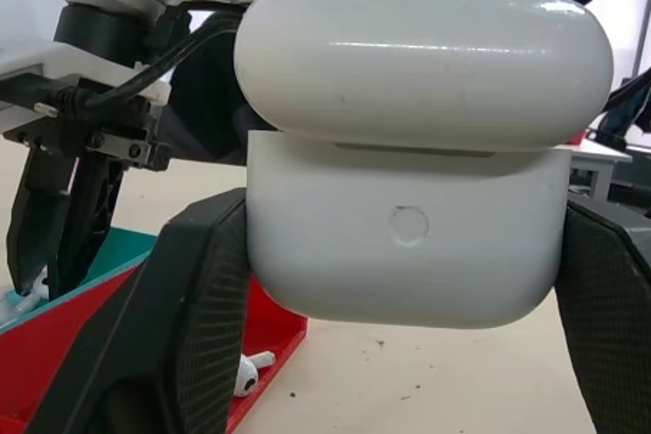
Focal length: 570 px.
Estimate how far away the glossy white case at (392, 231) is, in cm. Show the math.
True size ≈ 4.9 cm
Edge pixels: (248, 223), (561, 242)
Size in the image = √((561 - 248)² + (242 - 223)²) = 314 px
Depth = focal length · true size / size in the image = 570 · 4.9 / 314 = 8.9 cm
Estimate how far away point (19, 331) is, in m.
0.241
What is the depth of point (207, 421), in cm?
7.1
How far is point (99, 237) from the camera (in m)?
0.295
